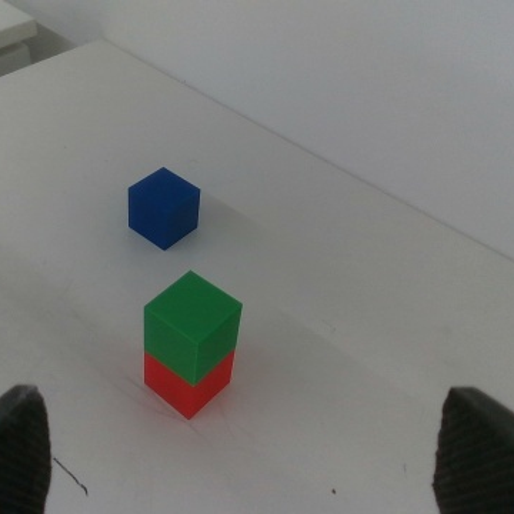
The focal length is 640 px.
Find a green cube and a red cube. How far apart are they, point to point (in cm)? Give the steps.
Green cube: at (193, 327), depth ≈ 43.6 cm
Red cube: at (184, 389), depth ≈ 47.6 cm
Offset across the image ≈ 5.0 cm
Depth offset = 47.6 - 43.6 = 4.0 cm
Straight-line distance = √(offset across the image² + depth offset²) = √(5.0² + 4.0²) = 6.4 cm
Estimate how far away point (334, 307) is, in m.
0.599
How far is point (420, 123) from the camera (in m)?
0.661
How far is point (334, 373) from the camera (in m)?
0.545
